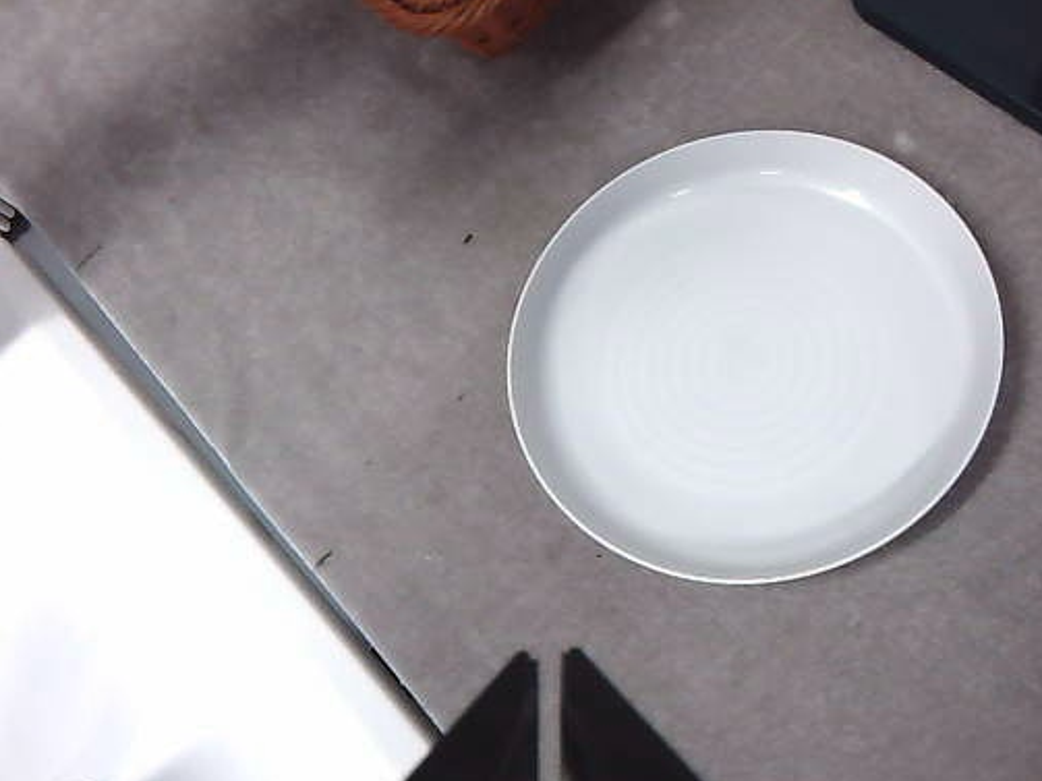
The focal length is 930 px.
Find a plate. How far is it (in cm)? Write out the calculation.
Location: (757, 334)
Edge pixels: (508, 357), (1001, 357)
Size in pixels = 1001 - 508 = 493 px
Actual size ≈ 18.6 cm
Depth = focal length × actual size / size in pixels = 930 × 18.6 / 493 = 35.1 cm
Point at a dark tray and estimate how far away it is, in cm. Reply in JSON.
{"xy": [987, 23], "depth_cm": 38.1}
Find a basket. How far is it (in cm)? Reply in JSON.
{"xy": [483, 5], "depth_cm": 39.1}
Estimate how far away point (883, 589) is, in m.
0.337
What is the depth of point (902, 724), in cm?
32.3
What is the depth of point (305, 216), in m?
0.460
